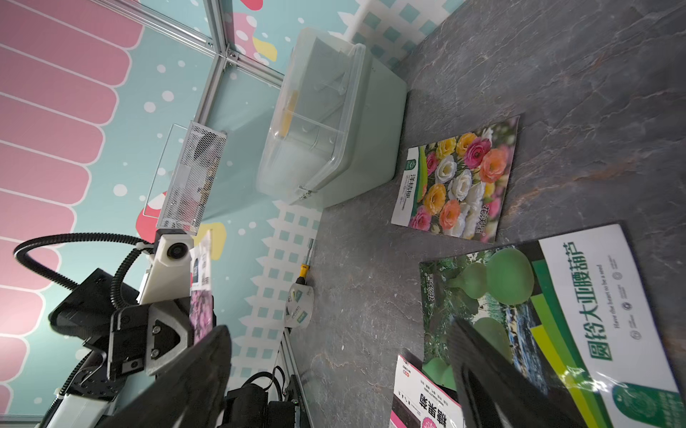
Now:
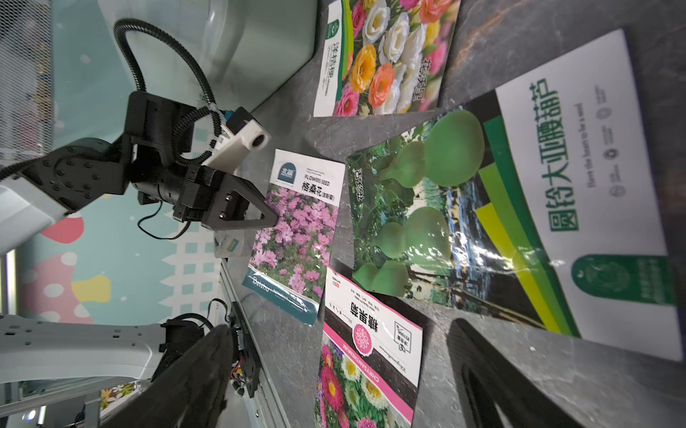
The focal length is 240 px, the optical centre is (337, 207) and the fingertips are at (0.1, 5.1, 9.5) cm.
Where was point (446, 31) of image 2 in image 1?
[499, 191]
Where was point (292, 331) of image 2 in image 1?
[356, 417]
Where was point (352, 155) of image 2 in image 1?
[424, 261]
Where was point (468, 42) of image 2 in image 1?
[517, 202]
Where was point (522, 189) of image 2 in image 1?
[565, 319]
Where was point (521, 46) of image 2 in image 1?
[555, 215]
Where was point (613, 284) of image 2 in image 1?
[644, 410]
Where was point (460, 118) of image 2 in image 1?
[514, 254]
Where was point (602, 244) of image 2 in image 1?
[631, 375]
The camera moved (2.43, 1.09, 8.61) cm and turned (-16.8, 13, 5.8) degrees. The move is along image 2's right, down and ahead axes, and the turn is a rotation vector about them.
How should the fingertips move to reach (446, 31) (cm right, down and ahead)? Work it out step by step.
In image 1: (499, 191)
Lens distortion: small, but non-square pixels can throw off triangulation
Estimated depth ≈ 15.9 cm
Right of the camera ≈ 7.2 cm
Down from the camera ≈ -10.9 cm
From the fingertips = (right, down, depth) - fingertips = (7.2, -10.9, 15.9) - (0.1, 5.1, 9.5) = (7.1, -16.0, 6.4) cm
Would closing now pinch that exact spot? no
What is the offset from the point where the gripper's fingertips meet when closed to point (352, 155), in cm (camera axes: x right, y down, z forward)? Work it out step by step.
In image 1: (424, 261)
Lens distortion: small, but non-square pixels can throw off triangulation
Estimated depth ≈ 23.1 cm
Right of the camera ≈ 1.4 cm
Down from the camera ≈ -4.7 cm
From the fingertips = (right, down, depth) - fingertips = (1.4, -4.7, 23.1) - (0.1, 5.1, 9.5) = (1.3, -9.8, 13.6) cm
Would closing now pinch that exact spot? no
